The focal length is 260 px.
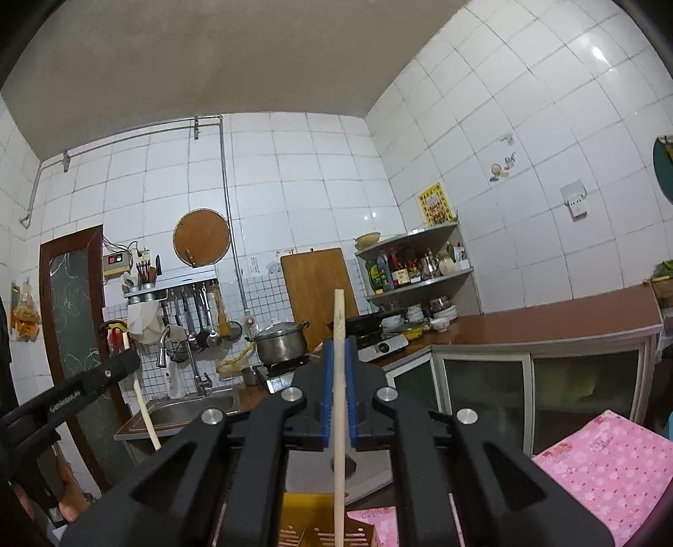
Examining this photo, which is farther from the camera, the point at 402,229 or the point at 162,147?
the point at 402,229

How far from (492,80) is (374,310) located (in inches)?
68.93

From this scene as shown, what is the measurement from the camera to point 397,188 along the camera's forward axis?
2053 millimetres

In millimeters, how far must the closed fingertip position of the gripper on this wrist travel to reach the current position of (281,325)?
1088

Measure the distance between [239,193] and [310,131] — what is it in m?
0.844

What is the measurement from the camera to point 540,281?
110.8 centimetres

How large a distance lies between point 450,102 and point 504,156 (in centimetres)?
56.1

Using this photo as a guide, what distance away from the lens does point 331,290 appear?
1668 mm

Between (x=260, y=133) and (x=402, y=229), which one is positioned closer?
(x=260, y=133)

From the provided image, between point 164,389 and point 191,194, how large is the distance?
1.218m

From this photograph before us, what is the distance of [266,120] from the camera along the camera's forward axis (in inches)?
69.15

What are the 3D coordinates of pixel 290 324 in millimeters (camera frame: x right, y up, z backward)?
(-215, -221, -1177)

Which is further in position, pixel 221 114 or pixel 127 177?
pixel 221 114

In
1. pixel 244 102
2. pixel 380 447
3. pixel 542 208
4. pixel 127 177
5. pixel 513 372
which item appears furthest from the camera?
pixel 244 102

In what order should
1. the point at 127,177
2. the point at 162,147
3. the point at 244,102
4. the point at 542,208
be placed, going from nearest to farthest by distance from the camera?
1. the point at 542,208
2. the point at 127,177
3. the point at 162,147
4. the point at 244,102

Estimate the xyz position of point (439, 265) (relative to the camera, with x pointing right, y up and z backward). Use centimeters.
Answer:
(64.4, 7.1, -154.0)

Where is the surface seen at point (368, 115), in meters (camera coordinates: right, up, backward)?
(0.300, 1.548, -2.145)

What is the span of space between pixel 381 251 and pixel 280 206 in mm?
738

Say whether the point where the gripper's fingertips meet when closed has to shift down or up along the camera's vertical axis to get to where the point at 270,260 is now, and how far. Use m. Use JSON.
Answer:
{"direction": "up", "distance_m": 0.135}

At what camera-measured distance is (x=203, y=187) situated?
147.2 centimetres

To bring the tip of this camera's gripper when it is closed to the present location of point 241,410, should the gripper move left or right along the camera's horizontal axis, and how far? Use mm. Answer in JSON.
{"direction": "left", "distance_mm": 372}

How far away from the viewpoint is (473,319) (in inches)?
56.68

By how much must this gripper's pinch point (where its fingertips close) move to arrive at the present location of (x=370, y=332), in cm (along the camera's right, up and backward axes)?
(17.1, -25.1, -118.6)

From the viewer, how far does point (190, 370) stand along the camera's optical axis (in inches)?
48.10

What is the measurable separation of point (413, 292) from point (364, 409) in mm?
1782

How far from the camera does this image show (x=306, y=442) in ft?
0.215

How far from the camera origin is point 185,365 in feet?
3.991
